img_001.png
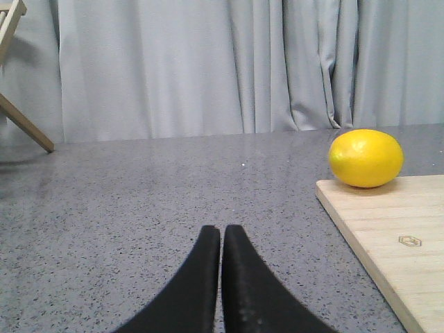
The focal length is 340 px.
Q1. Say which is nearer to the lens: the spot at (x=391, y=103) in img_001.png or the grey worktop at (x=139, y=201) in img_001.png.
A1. The grey worktop at (x=139, y=201) in img_001.png

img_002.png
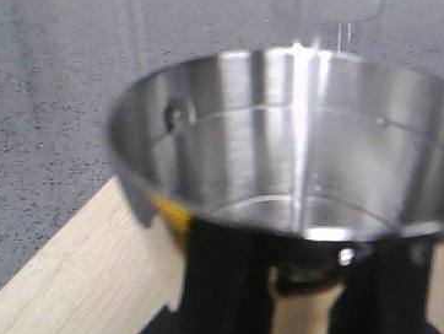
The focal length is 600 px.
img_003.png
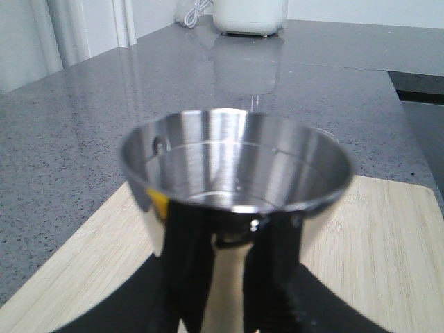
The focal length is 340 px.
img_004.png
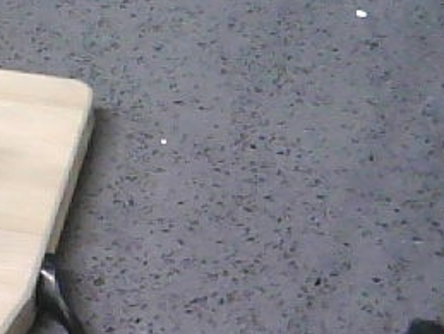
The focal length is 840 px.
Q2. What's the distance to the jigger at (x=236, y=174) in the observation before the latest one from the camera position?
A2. 12.2 centimetres

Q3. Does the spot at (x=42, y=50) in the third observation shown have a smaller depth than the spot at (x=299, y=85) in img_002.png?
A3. No

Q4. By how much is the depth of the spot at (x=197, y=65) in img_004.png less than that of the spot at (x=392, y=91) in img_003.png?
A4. 25.4 centimetres

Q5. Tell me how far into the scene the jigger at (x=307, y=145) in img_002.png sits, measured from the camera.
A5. 14.6 centimetres

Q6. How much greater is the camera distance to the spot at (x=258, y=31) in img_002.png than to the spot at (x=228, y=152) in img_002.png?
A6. 41.2 centimetres

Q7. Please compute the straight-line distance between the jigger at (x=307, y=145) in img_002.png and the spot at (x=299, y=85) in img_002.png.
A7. 1.6 centimetres

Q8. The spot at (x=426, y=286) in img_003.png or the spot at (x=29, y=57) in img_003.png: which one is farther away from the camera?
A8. The spot at (x=29, y=57) in img_003.png

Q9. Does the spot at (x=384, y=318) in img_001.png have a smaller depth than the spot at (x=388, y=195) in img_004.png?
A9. Yes

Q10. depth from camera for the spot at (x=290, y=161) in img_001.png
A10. 54.4 centimetres

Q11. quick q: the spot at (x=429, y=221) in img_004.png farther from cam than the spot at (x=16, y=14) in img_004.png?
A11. No

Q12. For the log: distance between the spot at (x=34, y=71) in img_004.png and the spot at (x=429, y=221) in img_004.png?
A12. 16.7 centimetres

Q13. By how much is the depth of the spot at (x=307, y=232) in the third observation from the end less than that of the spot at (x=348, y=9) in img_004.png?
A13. 33.6 centimetres

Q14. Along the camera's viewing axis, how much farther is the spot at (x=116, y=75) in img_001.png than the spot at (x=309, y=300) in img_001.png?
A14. 44.5 centimetres

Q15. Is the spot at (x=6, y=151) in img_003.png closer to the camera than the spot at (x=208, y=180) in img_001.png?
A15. Yes

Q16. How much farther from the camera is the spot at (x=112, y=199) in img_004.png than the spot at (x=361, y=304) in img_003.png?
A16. 8.4 centimetres

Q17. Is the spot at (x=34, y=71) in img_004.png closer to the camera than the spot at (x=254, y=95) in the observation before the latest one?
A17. Yes

